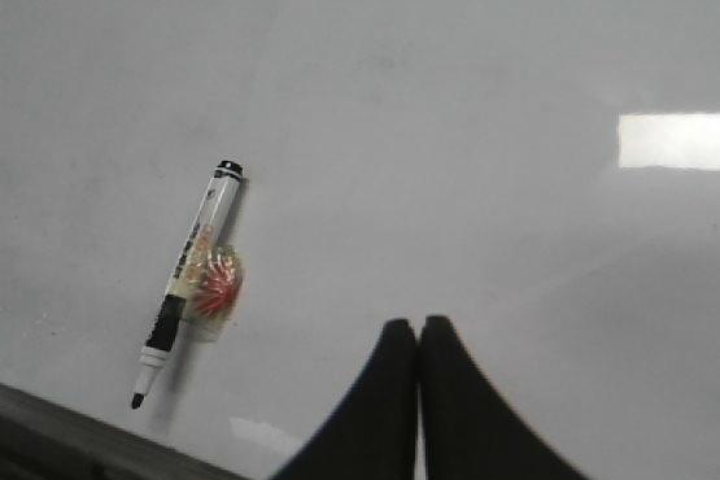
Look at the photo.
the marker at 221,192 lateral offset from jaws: 113 millimetres to the left
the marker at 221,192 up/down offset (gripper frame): 60 millimetres down
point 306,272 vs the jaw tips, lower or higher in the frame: higher
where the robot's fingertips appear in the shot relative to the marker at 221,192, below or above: below
